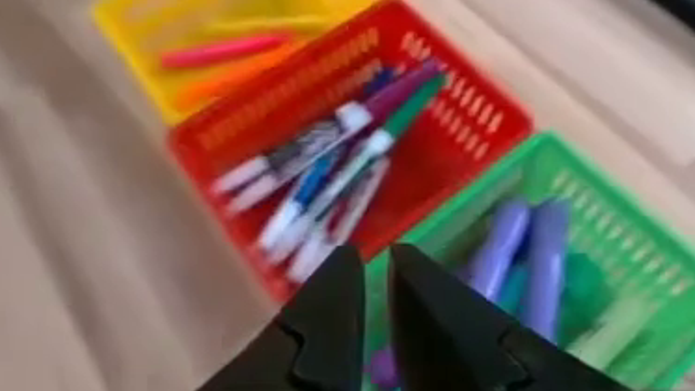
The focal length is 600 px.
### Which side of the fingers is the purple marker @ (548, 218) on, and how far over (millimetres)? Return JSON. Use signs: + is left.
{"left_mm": -99}

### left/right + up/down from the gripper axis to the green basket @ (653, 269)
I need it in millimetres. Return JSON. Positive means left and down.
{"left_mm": -140, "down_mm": 85}

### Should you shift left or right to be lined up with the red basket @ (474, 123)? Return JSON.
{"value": "right"}

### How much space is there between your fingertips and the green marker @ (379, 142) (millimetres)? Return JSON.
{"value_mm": 211}

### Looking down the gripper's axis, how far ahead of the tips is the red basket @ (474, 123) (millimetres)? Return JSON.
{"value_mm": 218}

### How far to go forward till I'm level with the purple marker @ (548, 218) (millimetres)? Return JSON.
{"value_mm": 167}

